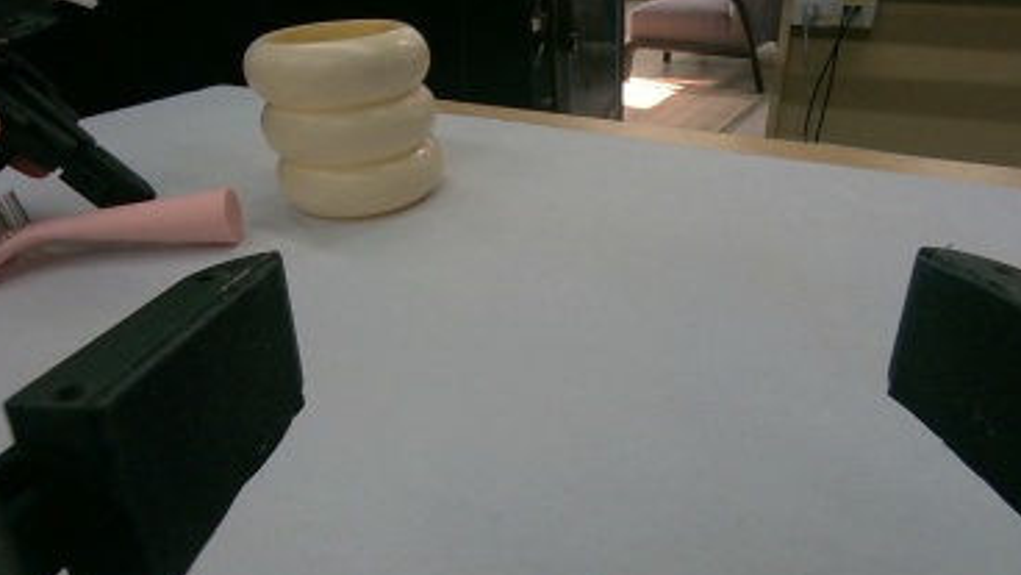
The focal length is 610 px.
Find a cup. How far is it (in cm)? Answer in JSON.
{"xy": [334, 70], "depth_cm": 31.2}
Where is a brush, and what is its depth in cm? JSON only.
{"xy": [187, 220], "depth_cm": 32.3}
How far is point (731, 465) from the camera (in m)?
0.187
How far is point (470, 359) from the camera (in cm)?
24.0
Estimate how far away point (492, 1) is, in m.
1.469
